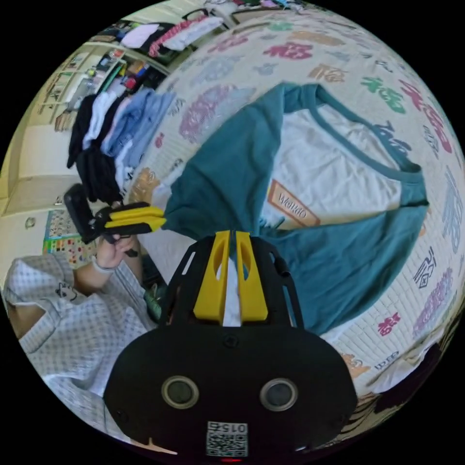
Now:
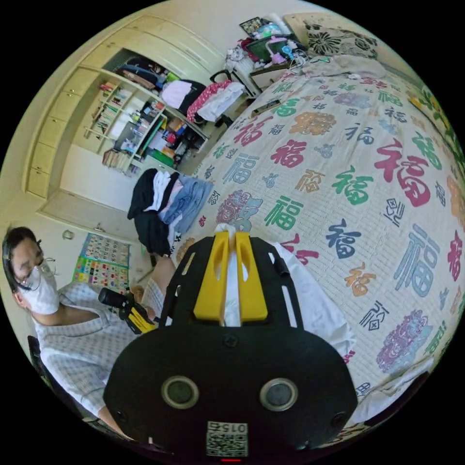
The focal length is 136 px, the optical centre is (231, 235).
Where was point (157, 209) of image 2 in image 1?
[95, 136]
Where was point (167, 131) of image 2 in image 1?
[126, 76]
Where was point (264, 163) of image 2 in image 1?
[254, 58]
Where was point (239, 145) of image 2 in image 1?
[214, 53]
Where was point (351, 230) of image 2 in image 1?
[400, 138]
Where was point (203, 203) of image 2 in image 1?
[161, 117]
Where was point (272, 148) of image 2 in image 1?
[265, 47]
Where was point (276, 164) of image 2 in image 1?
[273, 57]
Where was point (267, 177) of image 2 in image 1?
[261, 66]
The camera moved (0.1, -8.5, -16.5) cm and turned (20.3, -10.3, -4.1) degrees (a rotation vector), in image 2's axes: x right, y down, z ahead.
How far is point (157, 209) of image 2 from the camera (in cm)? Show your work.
Same point in image 1: (95, 136)
Lens distortion: too large to triangulate
Depth by eye ~ 47.8 cm
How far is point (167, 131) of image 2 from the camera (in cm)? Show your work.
Same point in image 1: (126, 76)
Lens distortion: too large to triangulate
Depth by eye ~ 158.6 cm
